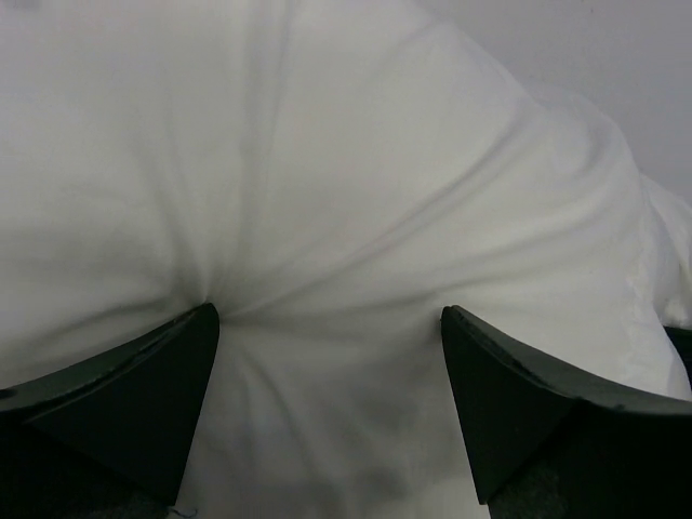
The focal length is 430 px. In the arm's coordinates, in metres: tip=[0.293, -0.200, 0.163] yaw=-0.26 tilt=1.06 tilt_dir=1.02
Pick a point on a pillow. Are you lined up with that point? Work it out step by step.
Pillow: pixel (328, 170)
Where the gripper would land if it went straight down: (328, 312)
Error right in the picture ≈ -0.002 m
Error up in the picture ≈ 0.050 m
Picture right, in the arm's axes = (cos(yaw), sin(yaw)) = (cos(-0.26), sin(-0.26)) = (0.966, -0.257)
Picture up, in the arm's axes = (-sin(yaw), cos(yaw)) = (0.257, 0.966)
Move = error right × picture right + error up × picture up = -0.002 × (0.966, -0.257) + 0.050 × (0.257, 0.966) = (0.011, 0.049) m
New position = tip + move = (0.293, -0.200) + (0.011, 0.049) = (0.304, -0.151) m
Distance to move = √(0.011² + 0.049²) = 0.050 m
Lined up (within 0.02 m)? 0.050 ≥ 0.02, so no
